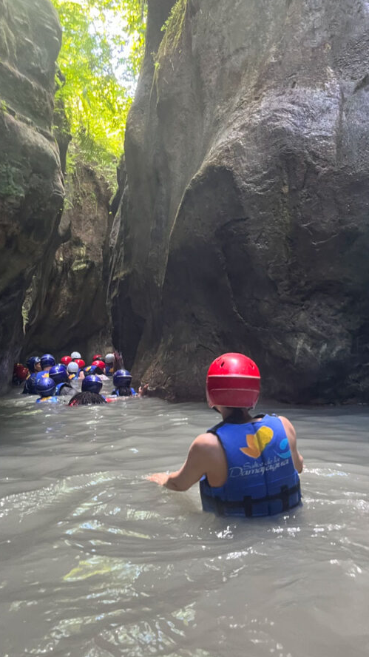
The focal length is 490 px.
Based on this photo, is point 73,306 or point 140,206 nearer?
point 140,206

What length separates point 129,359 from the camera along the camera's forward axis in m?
15.1

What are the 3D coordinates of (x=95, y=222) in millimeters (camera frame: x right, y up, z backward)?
(-4135, 4888, -22712)

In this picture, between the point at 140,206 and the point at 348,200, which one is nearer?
the point at 348,200

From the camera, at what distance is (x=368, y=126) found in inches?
290

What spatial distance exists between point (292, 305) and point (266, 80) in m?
3.77

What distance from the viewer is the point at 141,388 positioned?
11.1 meters

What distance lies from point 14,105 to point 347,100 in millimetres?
4874

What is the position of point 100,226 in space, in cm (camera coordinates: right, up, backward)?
(-393, 476, -2292)

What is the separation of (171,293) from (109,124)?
13.9 meters

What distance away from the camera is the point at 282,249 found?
775 centimetres

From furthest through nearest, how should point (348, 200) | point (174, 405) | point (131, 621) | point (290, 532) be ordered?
point (174, 405) → point (348, 200) → point (290, 532) → point (131, 621)

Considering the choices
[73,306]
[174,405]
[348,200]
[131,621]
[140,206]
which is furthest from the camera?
[73,306]

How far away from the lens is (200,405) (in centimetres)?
863

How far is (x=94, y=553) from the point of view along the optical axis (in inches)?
93.1

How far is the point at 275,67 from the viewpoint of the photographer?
26.8 ft

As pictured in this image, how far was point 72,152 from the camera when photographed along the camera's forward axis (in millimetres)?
20517

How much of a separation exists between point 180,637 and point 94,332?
2317cm

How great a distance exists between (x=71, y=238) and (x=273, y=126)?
15.2 meters

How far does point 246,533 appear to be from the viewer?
2594mm

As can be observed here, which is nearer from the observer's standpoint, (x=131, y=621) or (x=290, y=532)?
(x=131, y=621)

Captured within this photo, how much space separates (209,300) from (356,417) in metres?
3.70

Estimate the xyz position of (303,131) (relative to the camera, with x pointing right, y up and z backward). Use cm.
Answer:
(182, 301, -764)
